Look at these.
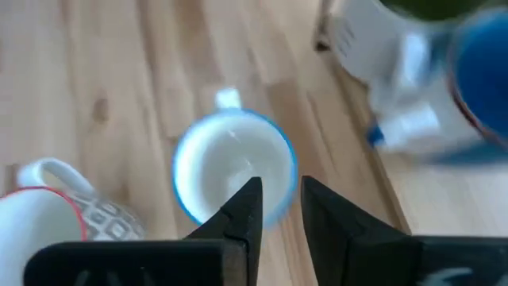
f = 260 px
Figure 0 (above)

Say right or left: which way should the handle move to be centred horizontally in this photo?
Right
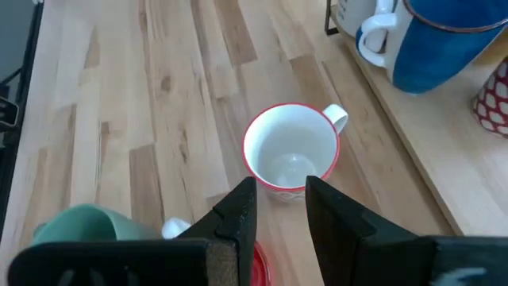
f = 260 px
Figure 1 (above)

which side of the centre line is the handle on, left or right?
Right
